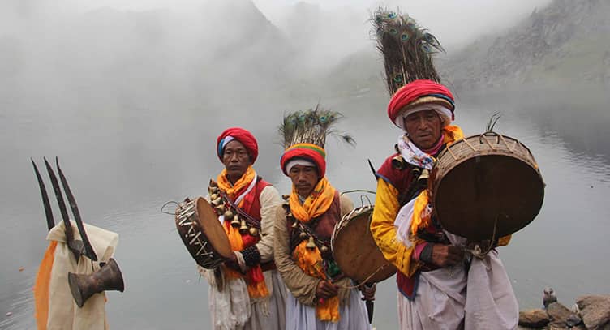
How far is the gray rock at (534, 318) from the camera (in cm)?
403.9
